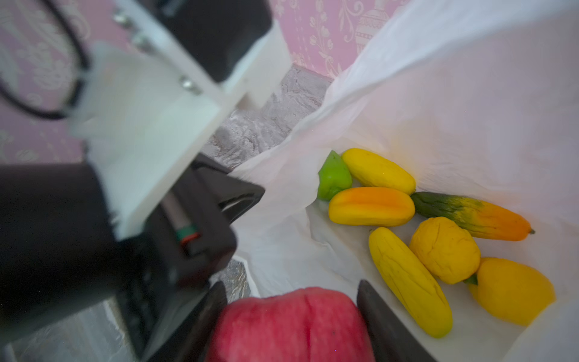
the yellow fruit seen at (407, 277) breadth:
4.9 centimetres
